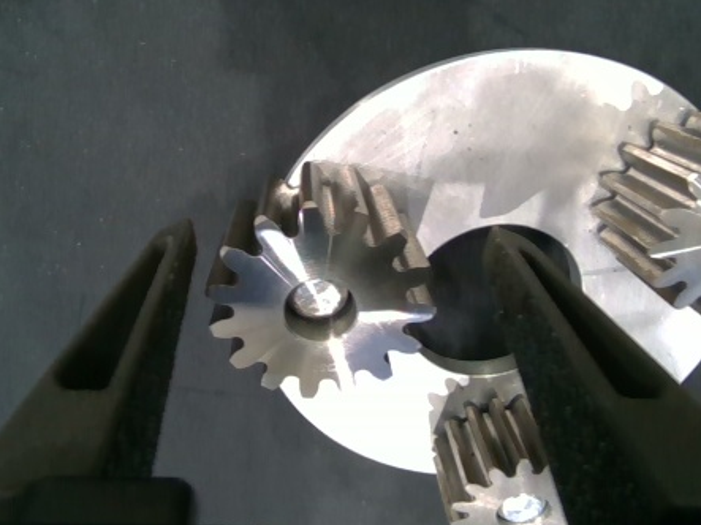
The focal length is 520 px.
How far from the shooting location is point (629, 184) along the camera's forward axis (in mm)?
130

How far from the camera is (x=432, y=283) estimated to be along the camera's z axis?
153mm

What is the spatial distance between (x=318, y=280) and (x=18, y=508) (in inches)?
2.90

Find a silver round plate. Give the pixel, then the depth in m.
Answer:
(503, 130), 0.132 m

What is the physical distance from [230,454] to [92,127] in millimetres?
124

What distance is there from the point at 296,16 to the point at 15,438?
4.28 inches

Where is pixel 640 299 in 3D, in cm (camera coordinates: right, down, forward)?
(8.3, 1.1, 15.8)

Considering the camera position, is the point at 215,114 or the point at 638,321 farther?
the point at 638,321

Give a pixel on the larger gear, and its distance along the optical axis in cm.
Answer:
(322, 299), 12.1 cm

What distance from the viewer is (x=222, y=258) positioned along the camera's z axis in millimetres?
113

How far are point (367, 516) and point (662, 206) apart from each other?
153 millimetres

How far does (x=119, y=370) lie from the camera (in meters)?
0.076

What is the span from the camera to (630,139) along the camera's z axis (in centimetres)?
13.5

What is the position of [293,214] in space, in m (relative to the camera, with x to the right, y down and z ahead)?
(-0.013, -0.011, 0.116)

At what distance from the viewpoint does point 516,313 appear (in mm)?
113

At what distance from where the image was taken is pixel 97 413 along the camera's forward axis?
69 mm

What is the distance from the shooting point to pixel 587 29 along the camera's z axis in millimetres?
133
